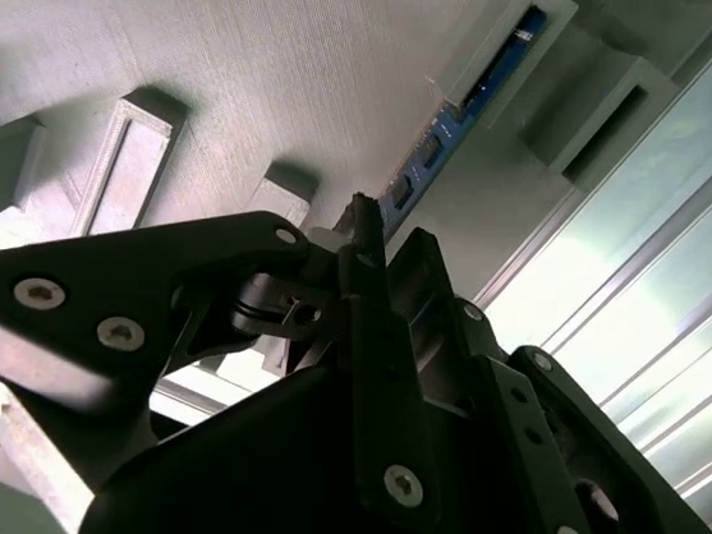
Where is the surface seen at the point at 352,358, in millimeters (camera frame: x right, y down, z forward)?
(-1, 15, 84)

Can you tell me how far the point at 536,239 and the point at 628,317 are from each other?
0.184ft

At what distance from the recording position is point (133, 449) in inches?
2.63

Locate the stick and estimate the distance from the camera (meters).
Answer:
(455, 125), 0.141 meters

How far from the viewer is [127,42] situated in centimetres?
15.0

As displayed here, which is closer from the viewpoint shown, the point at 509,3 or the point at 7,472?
the point at 7,472

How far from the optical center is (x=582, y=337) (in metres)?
0.21

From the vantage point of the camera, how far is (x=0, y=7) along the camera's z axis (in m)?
0.14

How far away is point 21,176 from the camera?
17.0 centimetres

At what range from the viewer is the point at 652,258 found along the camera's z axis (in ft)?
0.63

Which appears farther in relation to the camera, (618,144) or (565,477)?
(618,144)

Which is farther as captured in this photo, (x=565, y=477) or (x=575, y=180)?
(x=575, y=180)

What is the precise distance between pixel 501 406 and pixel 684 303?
0.15m

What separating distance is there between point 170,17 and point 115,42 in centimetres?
1.9

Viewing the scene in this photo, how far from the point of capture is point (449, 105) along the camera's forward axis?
148 millimetres

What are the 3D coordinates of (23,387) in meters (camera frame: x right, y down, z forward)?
(-0.045, 0.016, 0.067)

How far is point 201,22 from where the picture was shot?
0.481 ft

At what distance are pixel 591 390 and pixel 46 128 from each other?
0.24 meters
